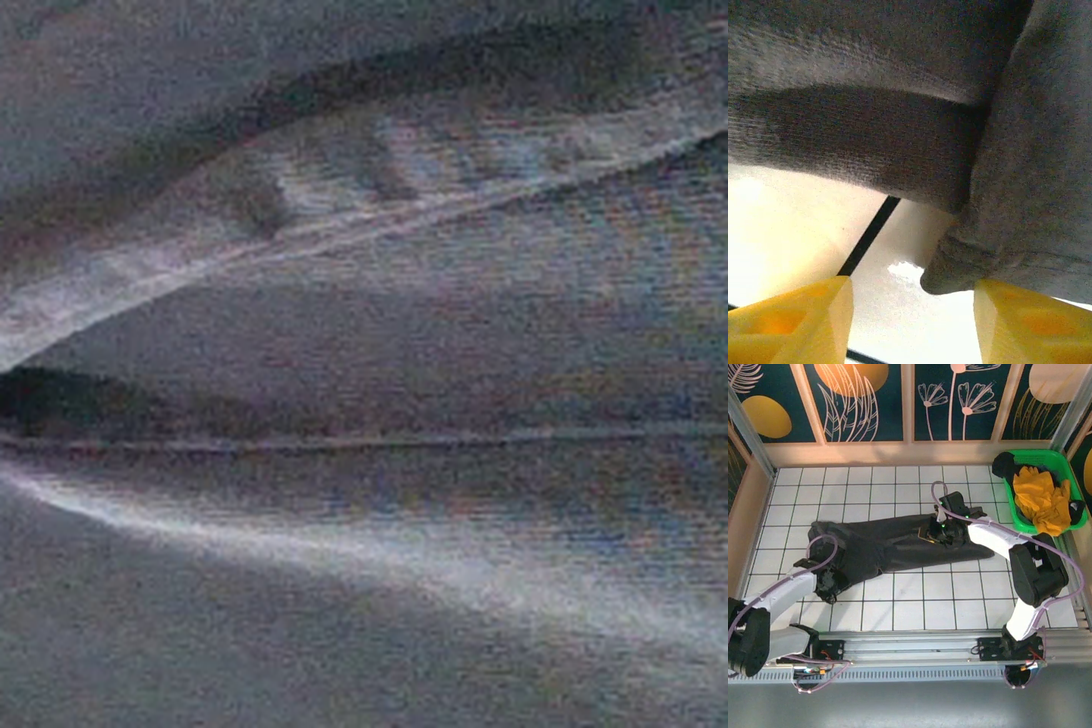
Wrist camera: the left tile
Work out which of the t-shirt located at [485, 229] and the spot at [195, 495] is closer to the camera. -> the t-shirt located at [485, 229]
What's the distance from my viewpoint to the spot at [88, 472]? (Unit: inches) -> 7.5 in
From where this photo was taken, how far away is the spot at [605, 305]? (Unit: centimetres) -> 15.1 cm
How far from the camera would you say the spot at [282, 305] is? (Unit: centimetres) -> 17.4 cm
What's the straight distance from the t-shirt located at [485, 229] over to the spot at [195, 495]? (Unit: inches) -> 2.3 in
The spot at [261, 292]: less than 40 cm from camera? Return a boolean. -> true
